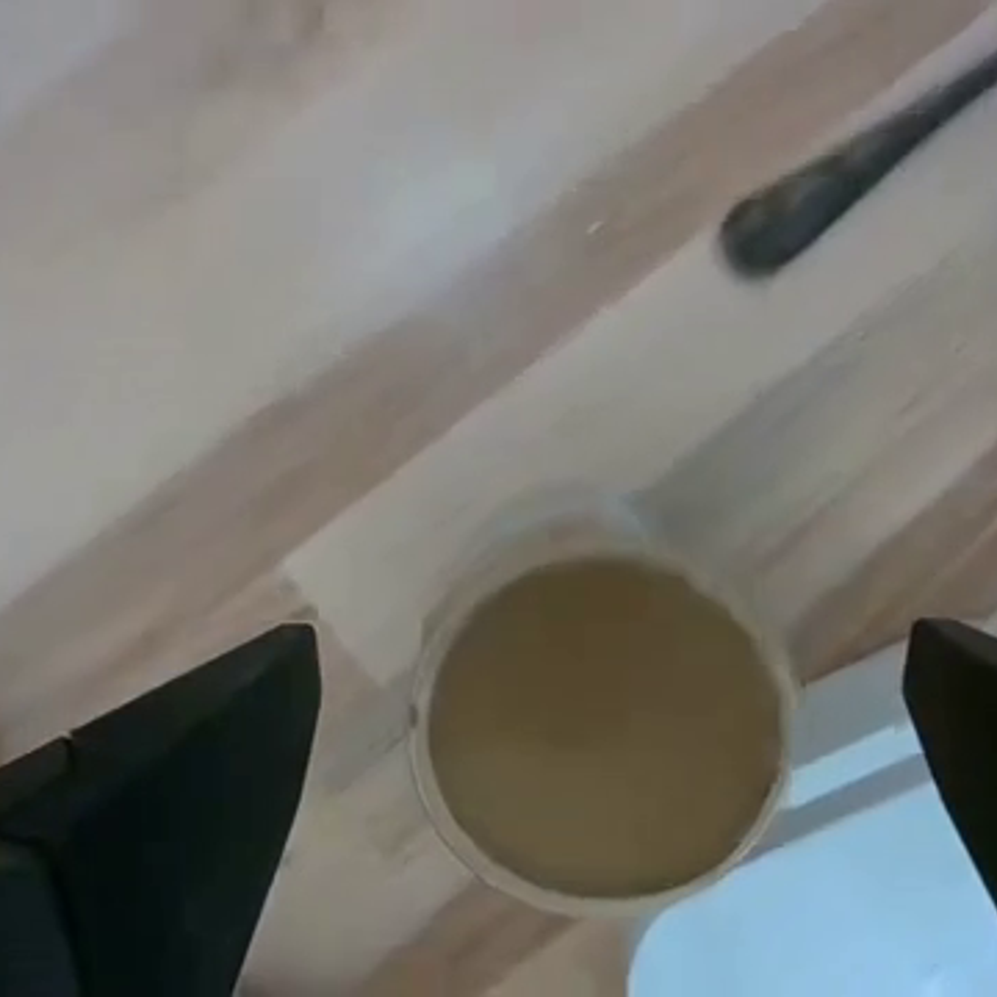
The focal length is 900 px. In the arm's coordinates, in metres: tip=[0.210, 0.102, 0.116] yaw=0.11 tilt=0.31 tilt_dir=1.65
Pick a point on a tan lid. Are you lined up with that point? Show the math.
Tan lid: at (605, 726)
Spot straight below the gripper: (612, 627)
Offset right in the picture ≈ -0.001 m
Offset up in the picture ≈ -0.016 m
Picture right, in the arm's axes = (cos(yaw), sin(yaw)) = (cos(0.11), sin(0.11)) = (0.994, 0.110)
Picture up, in the arm's axes = (-sin(yaw), cos(yaw)) = (-0.110, 0.994)
Move = offset right × picture right + offset up × picture up = -0.001 × (0.994, 0.110) + (-0.016) × (-0.110, 0.994) = (0.001, -0.016) m
New position = tip + move = (0.210, 0.102) + (0.001, -0.016) = (0.211, 0.086) m
Length of the move = √(0.001² + (-0.016)²) = 0.016 m
Lined up (within 0.02 m)? 0.016 < 0.02, so yes
